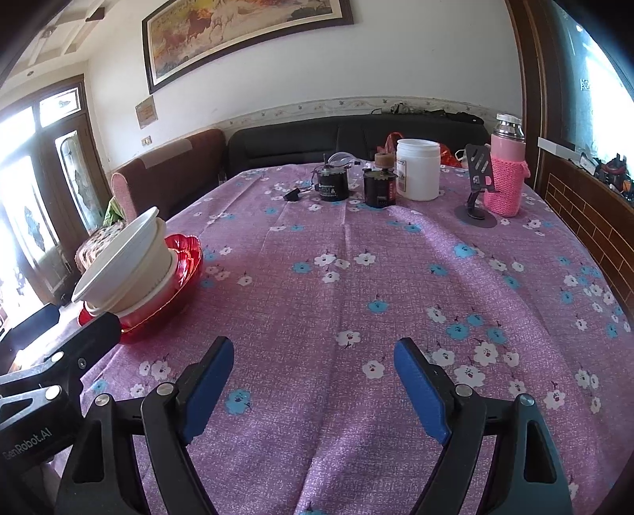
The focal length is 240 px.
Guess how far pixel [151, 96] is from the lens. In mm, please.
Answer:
1493 millimeters
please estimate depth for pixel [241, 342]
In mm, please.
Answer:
218 millimeters
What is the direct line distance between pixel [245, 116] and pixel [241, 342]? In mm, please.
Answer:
1919 millimeters
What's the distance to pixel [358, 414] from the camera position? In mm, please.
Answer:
152 millimeters
